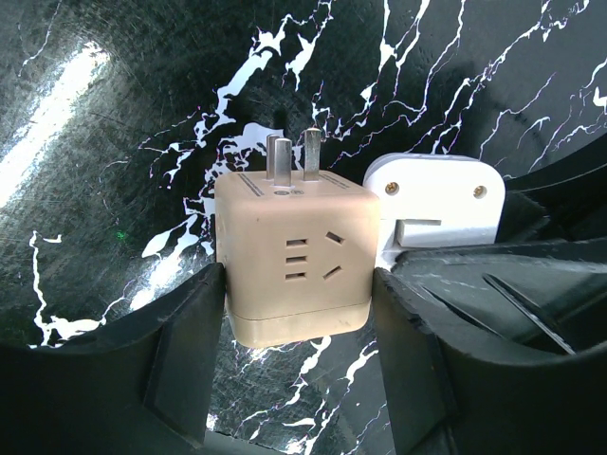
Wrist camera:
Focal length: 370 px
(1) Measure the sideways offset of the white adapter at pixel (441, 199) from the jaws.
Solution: Just about 2 in right.
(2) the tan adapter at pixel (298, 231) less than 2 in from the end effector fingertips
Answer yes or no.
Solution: Yes
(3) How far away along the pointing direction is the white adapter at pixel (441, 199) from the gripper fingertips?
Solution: Close to 1 in.
